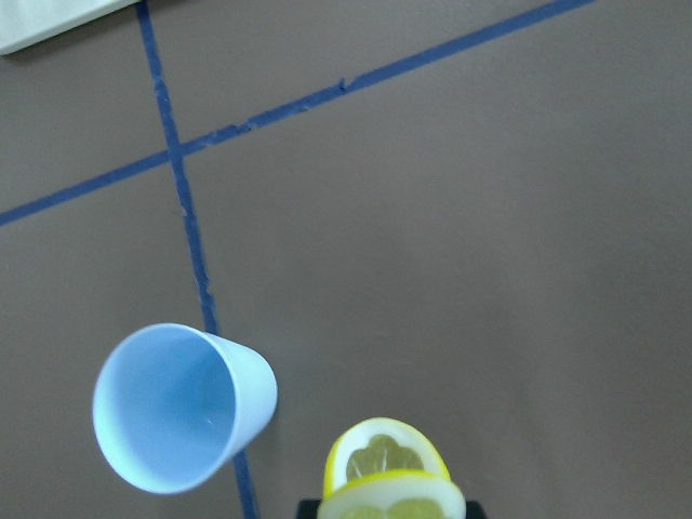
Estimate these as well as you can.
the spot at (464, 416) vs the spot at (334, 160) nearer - the spot at (464, 416)
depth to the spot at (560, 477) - 27.2 centimetres
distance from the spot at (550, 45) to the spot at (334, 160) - 15.4 centimetres
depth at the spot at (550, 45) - 31.4 centimetres
